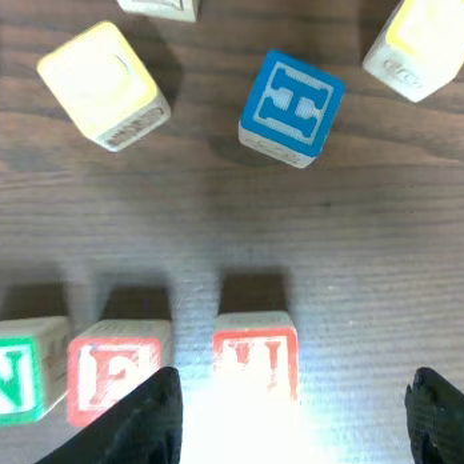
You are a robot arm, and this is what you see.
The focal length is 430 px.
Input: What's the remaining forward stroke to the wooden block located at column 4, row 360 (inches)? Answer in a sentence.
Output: To be level with the wooden block located at column 4, row 360, the gripper must still advance 1.6 in.
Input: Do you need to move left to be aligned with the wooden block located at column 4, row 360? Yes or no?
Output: Yes.
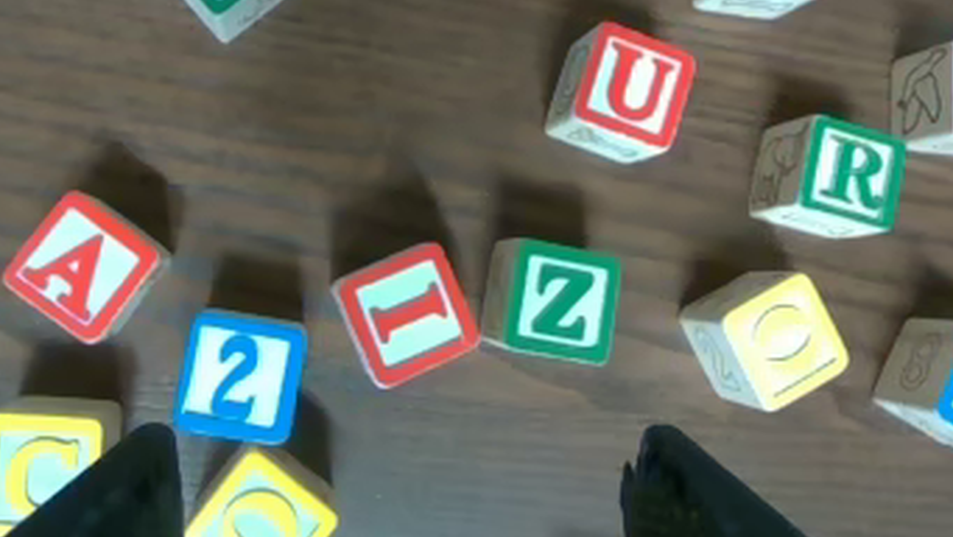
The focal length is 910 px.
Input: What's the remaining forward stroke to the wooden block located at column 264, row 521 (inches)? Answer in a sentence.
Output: To be level with the wooden block located at column 264, row 521, the gripper must still advance 3.7 in.
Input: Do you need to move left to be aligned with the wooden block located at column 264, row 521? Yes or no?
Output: Yes.
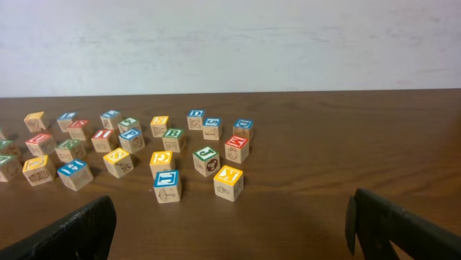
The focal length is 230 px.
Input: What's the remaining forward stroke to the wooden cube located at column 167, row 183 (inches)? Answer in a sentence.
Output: To be level with the wooden cube located at column 167, row 183, the gripper must still advance 6.8 in.
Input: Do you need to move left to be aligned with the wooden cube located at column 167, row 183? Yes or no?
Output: Yes.
